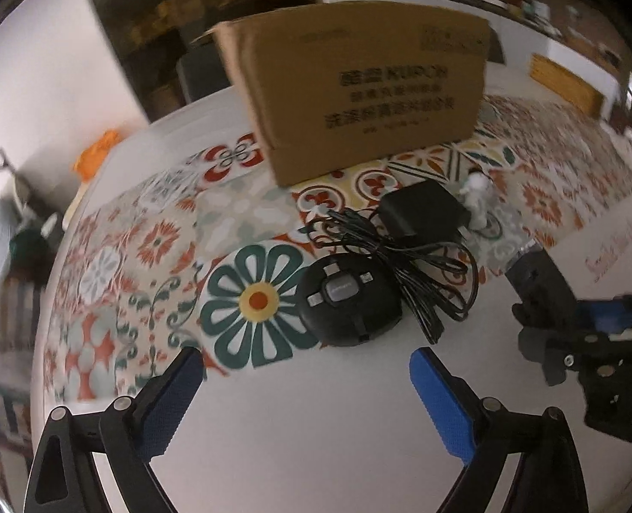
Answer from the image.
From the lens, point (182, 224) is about 23 centimetres away.
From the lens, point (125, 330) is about 17 centimetres away.
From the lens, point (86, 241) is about 26 centimetres away.
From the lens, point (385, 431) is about 11 centimetres away.
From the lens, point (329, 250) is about 19 centimetres away.
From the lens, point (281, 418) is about 13 centimetres away.
